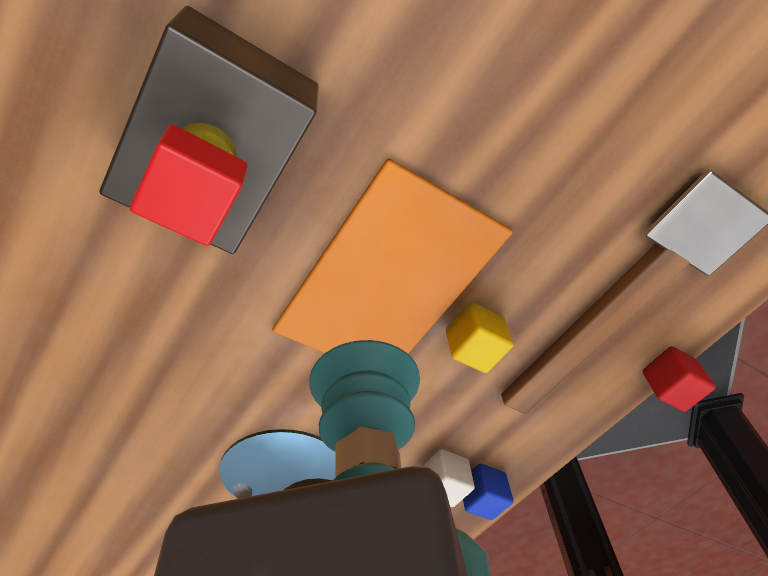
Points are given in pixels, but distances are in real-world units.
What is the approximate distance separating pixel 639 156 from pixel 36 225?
342 mm

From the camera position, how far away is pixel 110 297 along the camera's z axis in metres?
0.366

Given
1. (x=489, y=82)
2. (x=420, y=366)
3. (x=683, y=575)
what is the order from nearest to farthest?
(x=489, y=82)
(x=420, y=366)
(x=683, y=575)

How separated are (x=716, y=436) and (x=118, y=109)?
48.99 inches

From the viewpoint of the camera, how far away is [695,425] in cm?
125.4

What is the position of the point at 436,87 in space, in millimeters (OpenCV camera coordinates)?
(27, -102, 303)

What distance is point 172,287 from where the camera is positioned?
36.5cm

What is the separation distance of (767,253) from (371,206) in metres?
0.258

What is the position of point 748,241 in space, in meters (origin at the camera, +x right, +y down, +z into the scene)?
(0.229, -0.029, 0.373)

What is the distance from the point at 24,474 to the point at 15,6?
0.350 meters

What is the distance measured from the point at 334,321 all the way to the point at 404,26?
0.182 meters

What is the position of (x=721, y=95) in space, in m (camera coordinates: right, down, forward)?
(0.179, -0.102, 0.315)

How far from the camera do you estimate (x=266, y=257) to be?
1.169 ft

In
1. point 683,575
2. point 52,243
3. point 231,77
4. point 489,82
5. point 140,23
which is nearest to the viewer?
point 231,77

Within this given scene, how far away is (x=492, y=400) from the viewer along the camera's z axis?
444 millimetres

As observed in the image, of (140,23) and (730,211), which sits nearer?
(140,23)

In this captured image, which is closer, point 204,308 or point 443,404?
point 204,308

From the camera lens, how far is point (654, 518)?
1.932 m

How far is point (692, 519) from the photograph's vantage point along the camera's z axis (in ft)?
6.399

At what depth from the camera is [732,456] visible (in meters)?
1.132

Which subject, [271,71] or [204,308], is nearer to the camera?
[271,71]

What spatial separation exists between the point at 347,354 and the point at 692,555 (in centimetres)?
243.3

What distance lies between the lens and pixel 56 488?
18.56 inches
